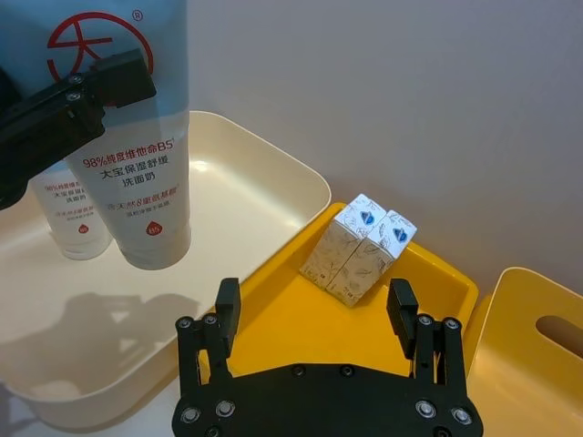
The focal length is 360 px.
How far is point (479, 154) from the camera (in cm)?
32.5
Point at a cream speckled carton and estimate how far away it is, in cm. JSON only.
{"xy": [352, 223], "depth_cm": 34.8}
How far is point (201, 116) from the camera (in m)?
0.492
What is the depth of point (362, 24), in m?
0.333
